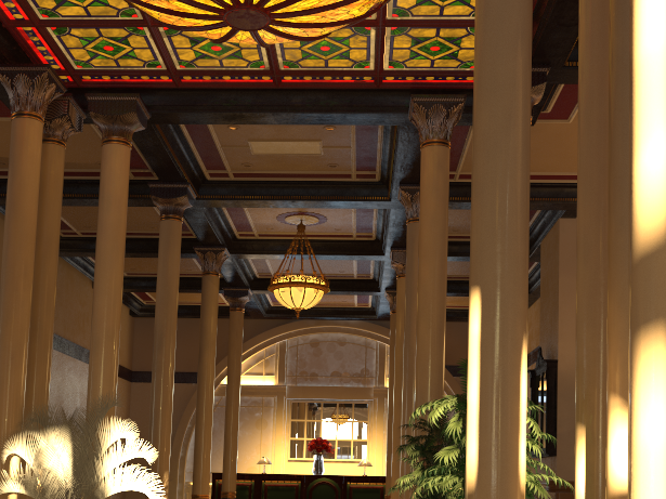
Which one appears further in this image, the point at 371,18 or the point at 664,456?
the point at 371,18

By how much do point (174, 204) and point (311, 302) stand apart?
3.62 meters

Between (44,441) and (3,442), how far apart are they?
0.45 meters

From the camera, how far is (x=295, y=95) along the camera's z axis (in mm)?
12296

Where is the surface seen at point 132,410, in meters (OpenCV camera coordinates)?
(-5.83, 4.74, 27.30)

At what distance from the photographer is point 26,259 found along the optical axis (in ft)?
35.2

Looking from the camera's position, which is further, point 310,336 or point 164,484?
point 310,336

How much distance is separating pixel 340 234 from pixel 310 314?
8.24 meters

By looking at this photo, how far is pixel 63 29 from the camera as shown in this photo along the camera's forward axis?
35.7 feet

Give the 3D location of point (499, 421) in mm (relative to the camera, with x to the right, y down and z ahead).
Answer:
(977, 990, 5353)

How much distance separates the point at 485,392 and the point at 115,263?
7068 millimetres

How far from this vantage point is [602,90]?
264 inches

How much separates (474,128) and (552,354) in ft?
37.4

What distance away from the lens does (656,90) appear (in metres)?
2.25

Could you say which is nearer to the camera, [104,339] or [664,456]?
[664,456]

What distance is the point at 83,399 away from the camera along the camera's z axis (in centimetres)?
2278

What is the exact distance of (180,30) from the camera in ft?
32.4

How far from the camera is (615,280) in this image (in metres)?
5.63

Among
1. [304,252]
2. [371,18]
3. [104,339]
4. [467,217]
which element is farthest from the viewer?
[304,252]

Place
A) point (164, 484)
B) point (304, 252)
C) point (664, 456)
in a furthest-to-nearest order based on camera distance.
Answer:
point (304, 252)
point (164, 484)
point (664, 456)

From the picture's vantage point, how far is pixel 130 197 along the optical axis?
16.1 metres

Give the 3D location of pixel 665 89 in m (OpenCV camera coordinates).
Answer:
(0.75, -0.36, 2.23)

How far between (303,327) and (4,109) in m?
15.3
